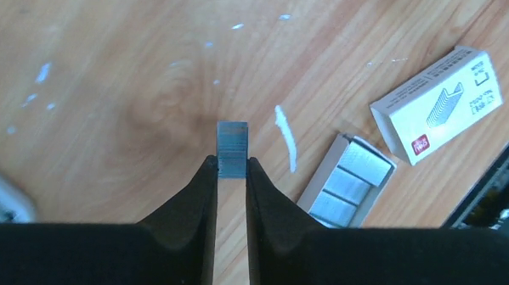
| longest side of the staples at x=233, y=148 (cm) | 2 |
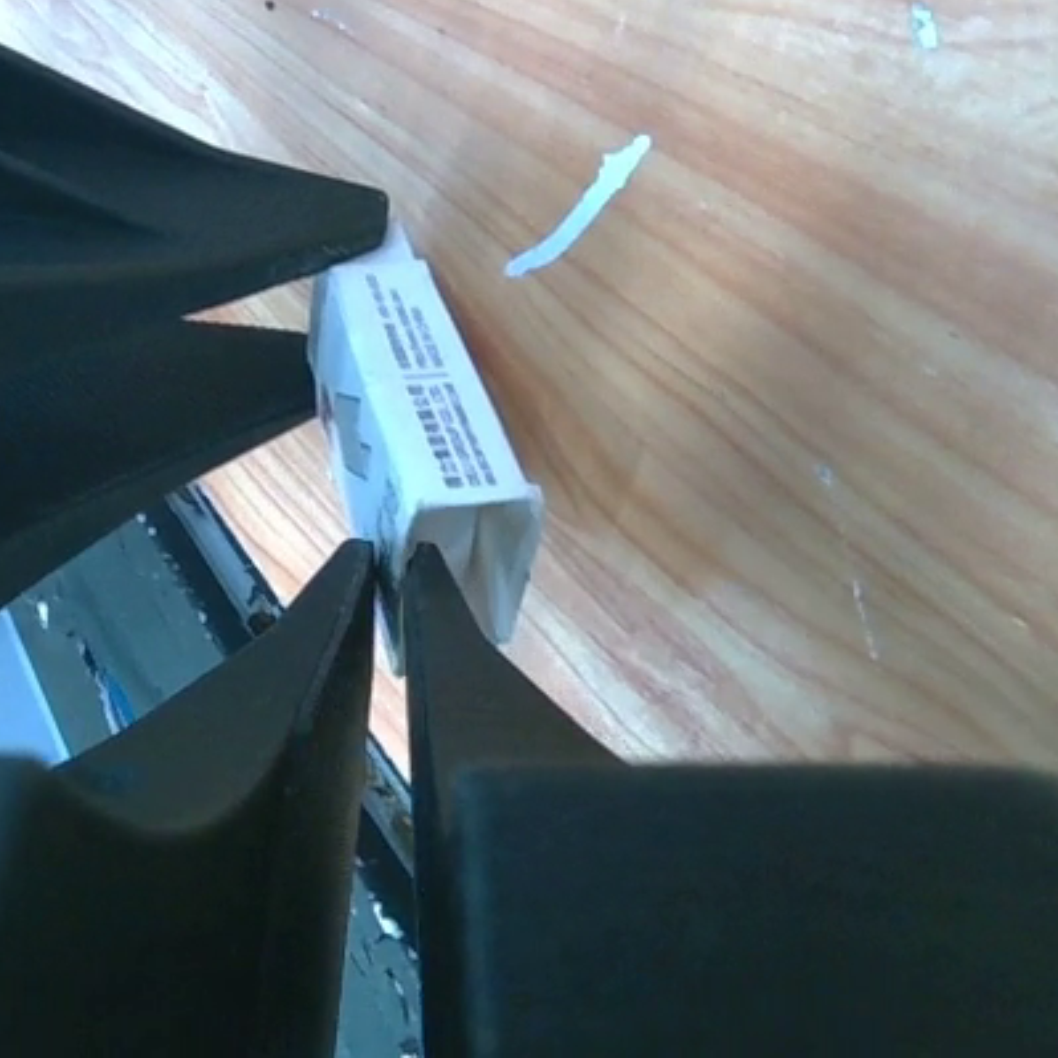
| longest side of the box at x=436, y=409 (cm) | 6 |
